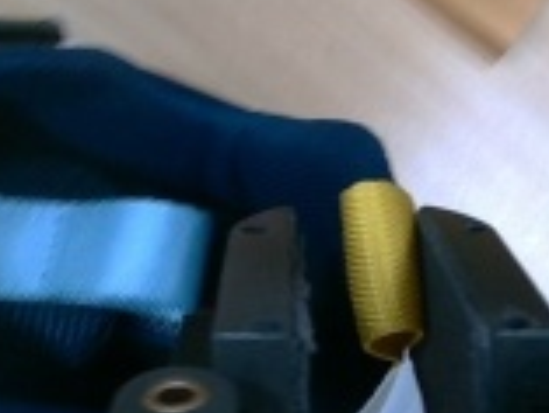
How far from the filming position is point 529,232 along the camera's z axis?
22.0 centimetres

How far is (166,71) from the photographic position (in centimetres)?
21.9

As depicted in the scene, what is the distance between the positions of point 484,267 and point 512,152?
0.15 m

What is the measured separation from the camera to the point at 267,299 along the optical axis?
8.1cm

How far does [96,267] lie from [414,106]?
0.13m

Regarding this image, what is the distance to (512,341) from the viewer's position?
0.235 feet

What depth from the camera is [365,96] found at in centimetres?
22.4

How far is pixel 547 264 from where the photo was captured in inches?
8.57

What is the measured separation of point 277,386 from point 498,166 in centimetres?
16.6

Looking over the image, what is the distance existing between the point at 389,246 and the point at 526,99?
0.14 m

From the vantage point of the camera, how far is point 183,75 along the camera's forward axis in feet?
0.72

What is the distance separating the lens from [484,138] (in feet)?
0.74

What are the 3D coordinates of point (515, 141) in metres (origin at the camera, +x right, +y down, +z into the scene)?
(0.073, -0.019, 0.226)

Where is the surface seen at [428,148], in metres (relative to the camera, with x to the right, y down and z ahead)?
(0.045, -0.017, 0.223)

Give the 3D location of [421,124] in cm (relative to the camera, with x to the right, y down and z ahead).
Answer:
(4.4, -2.4, 22.4)

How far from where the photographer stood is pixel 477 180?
0.22 meters
